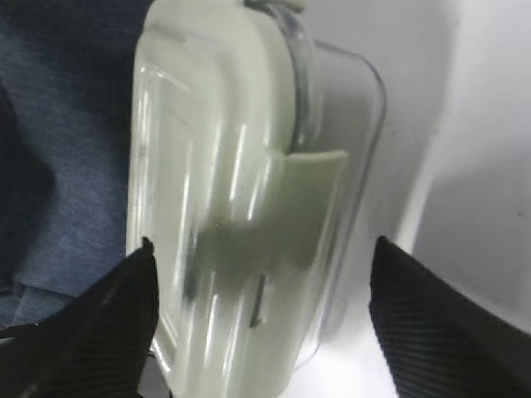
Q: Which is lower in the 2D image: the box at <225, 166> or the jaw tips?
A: The jaw tips are lower in the 2D image.
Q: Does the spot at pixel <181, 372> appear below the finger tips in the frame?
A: Yes.
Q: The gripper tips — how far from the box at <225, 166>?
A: I estimate 3.6 cm.
